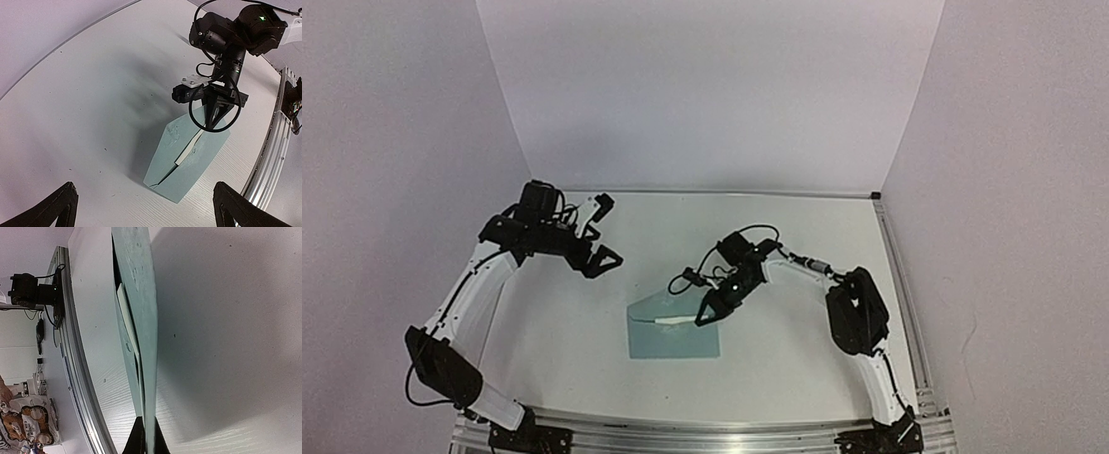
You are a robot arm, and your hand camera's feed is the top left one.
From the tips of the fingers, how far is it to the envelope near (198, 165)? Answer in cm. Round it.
25 cm
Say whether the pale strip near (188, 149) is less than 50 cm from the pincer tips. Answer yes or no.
Yes
